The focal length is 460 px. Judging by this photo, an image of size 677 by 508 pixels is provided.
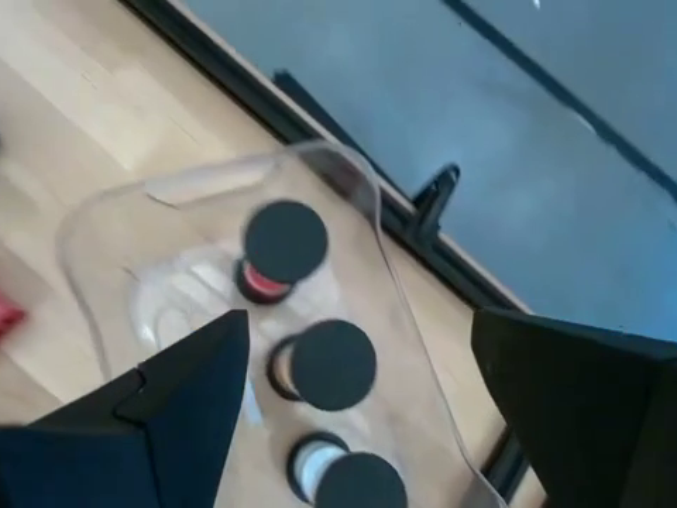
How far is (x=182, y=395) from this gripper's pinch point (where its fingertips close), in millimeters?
51

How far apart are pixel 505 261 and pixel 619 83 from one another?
0.897 m

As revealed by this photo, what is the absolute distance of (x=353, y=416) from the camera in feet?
1.081

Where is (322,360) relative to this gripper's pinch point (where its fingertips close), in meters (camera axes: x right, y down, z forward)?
(-0.015, 0.036, 0.126)

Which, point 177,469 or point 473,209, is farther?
point 473,209

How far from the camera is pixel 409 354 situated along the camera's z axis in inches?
13.93

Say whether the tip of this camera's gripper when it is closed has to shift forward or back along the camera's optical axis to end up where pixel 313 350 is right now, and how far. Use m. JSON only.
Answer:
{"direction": "forward", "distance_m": 0.126}

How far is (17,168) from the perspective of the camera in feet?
1.028

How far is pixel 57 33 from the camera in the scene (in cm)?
34.5

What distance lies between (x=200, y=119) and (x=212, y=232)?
0.093 m

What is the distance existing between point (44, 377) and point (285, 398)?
0.513 ft

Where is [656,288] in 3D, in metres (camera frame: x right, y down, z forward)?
(1.036, 0.113, 1.517)

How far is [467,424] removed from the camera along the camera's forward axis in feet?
1.159

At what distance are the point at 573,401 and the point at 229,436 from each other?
62 mm

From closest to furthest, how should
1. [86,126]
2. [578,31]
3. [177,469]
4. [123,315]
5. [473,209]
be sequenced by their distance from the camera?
[177,469], [123,315], [86,126], [473,209], [578,31]

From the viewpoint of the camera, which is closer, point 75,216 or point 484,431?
point 75,216

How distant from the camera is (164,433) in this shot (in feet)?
0.206

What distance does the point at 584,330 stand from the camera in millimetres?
83

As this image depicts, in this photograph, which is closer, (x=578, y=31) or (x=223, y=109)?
(x=223, y=109)

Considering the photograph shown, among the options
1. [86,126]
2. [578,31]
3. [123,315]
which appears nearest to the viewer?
[123,315]

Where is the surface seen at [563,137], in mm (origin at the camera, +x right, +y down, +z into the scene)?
(763, -395, 1576)

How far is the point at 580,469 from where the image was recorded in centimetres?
7.2

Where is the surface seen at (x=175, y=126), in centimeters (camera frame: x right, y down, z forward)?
(-12.6, -9.9, 35.1)

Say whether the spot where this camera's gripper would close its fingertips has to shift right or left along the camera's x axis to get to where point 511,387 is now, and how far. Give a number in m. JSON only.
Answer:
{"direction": "right", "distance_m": 0.027}

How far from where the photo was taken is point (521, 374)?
0.287ft

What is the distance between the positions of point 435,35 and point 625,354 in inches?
66.17

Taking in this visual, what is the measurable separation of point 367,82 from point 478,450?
1.280m
